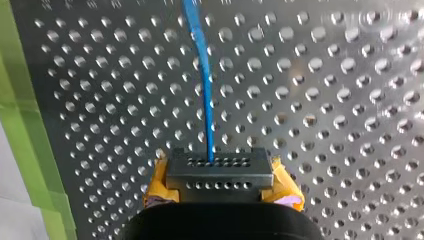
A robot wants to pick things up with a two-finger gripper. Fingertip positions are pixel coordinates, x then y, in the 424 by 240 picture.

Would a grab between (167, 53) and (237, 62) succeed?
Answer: Yes

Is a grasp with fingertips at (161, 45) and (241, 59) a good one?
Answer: Yes

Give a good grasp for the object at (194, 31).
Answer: [[175, 20], [222, 72]]

